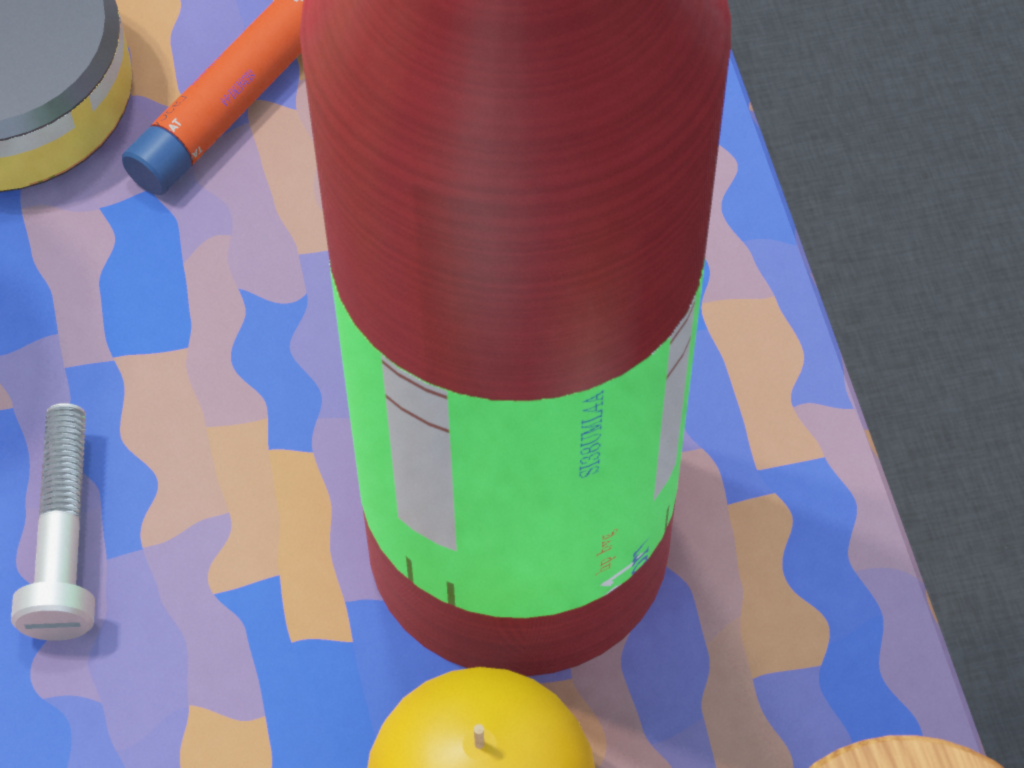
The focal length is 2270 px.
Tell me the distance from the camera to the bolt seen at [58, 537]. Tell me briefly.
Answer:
Maybe 25.4 inches.
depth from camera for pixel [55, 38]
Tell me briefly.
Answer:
Looks like 28.1 inches.
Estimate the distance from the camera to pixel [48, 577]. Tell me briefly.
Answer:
About 25.1 inches from the camera.
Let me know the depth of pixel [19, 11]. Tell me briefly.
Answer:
Roughly 28.3 inches from the viewpoint.
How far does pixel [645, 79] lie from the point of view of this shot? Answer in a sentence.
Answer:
The camera is 17.2 inches from pixel [645, 79].
